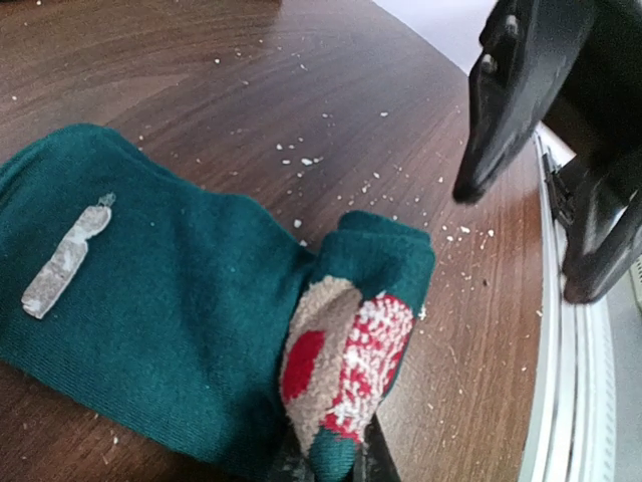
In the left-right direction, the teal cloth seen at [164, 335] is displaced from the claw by 2 in left.
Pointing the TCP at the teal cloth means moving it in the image up.
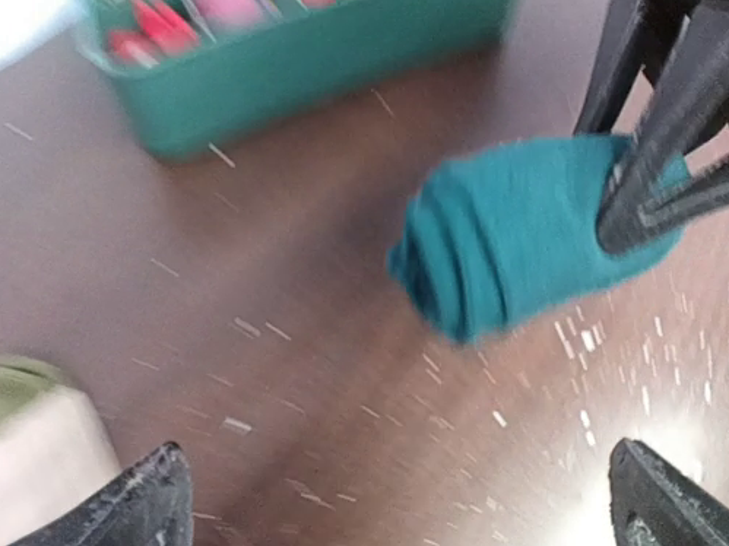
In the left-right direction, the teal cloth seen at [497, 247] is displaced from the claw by 1 in right.
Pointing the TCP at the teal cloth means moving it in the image up.
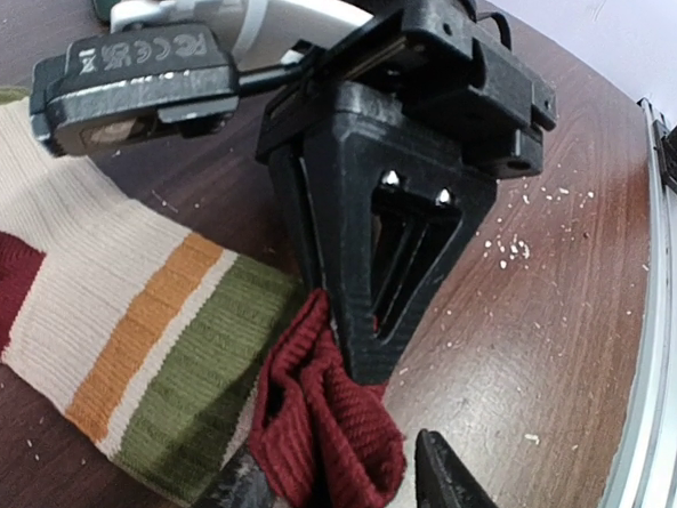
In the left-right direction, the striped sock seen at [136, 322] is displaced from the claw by 3 in left.
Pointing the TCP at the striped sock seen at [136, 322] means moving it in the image up.
